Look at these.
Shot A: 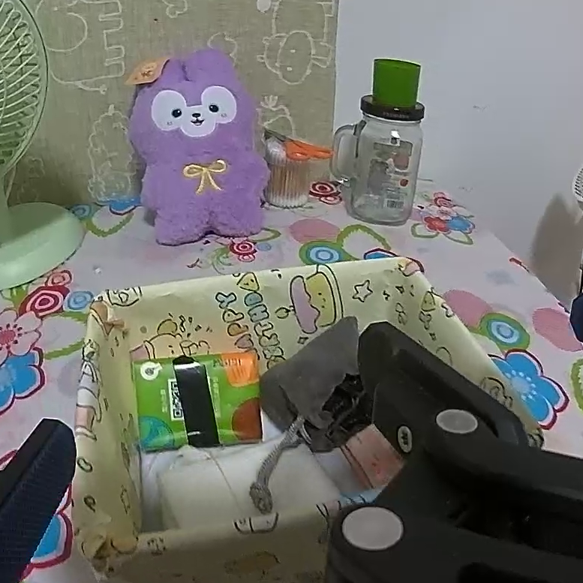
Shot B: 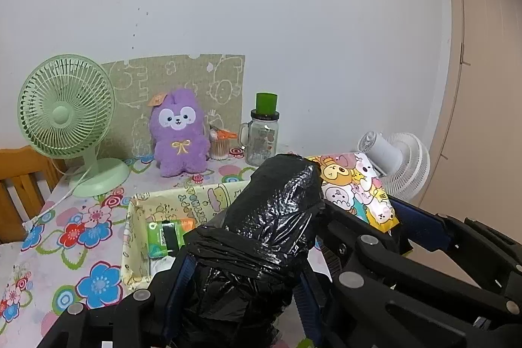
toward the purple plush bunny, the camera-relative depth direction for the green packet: farther
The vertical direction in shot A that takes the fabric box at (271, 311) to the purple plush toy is up.
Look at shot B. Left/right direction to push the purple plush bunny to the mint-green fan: left.
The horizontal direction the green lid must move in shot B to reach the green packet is left.
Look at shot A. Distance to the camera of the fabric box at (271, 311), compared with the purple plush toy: closer.
